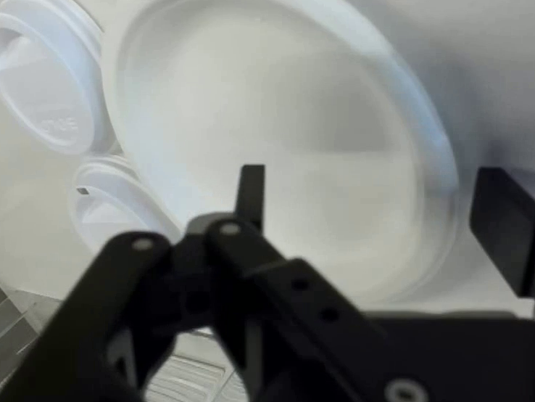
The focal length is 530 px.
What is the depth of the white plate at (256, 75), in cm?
19.5
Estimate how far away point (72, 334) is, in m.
0.09
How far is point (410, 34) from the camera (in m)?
0.15
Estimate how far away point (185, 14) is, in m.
0.19
